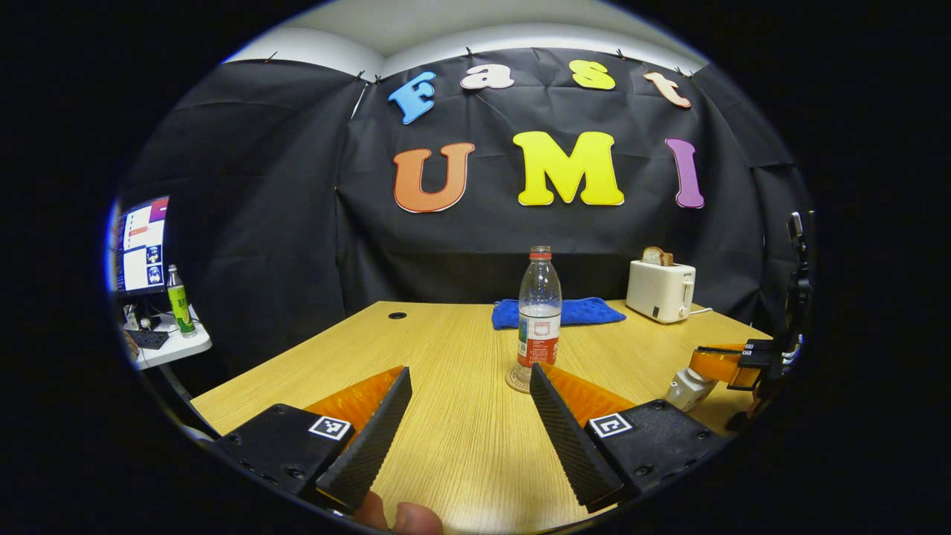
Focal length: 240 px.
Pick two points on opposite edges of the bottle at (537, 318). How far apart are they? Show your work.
Physical span ~ 5.2 cm
Endpoints: (519, 316), (560, 322)
Apparent span = sqrt((560 - 519)**2 + (322 - 316)**2) = 41 px
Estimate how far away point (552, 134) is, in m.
0.589
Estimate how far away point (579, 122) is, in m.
0.567
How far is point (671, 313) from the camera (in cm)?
40.5
